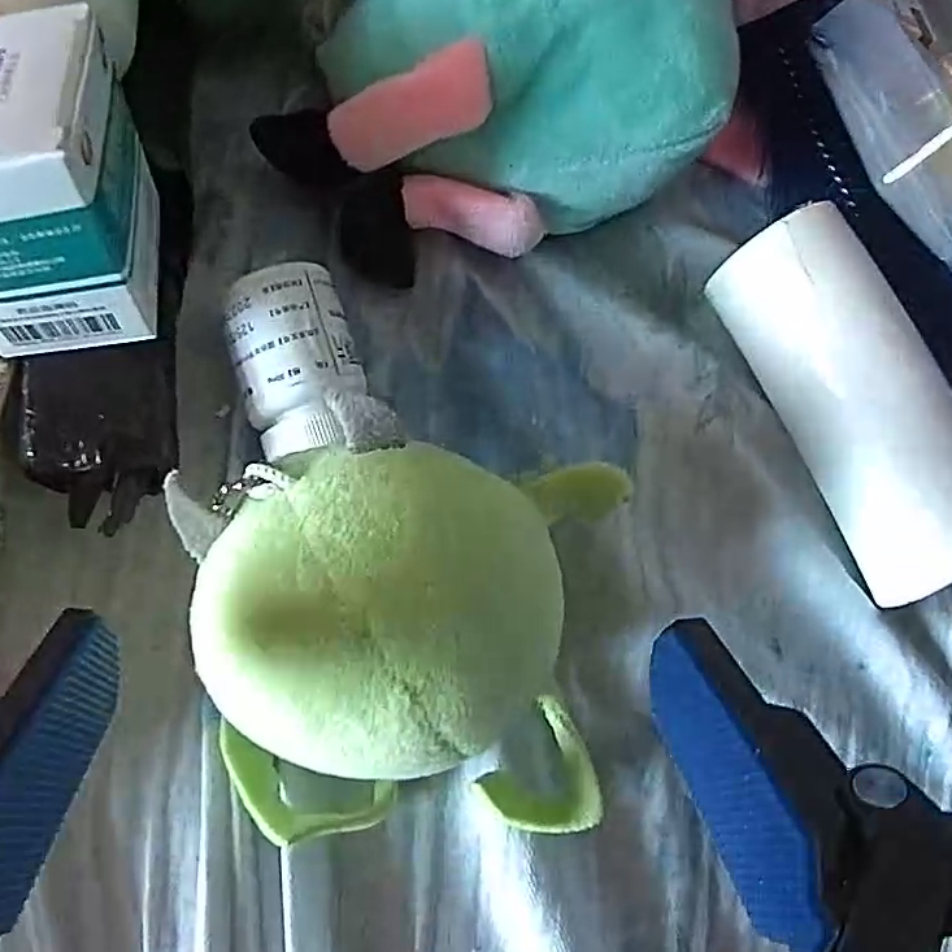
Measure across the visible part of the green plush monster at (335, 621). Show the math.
Real size: about 6.6 cm
Edges: (192, 629), (563, 610)
Size in pixels = sqrt((563 - 192)^2 + (629 - 610)^2) = 371 px
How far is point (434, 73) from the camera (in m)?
0.164
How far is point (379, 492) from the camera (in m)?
0.129
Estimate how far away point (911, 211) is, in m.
0.177
